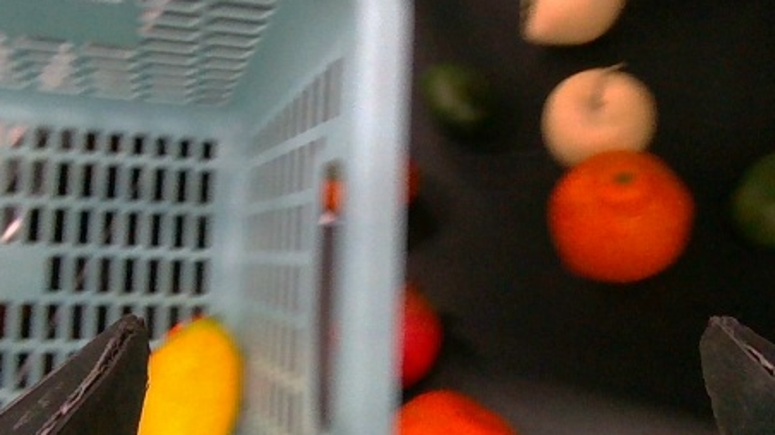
**Question:** To line the hand up with the lemon near (192, 391), how far left or right, and how far up or down? Reply in plain English.
**Answer:** Move the gripper 10.3 cm to the left and 21.4 cm down.

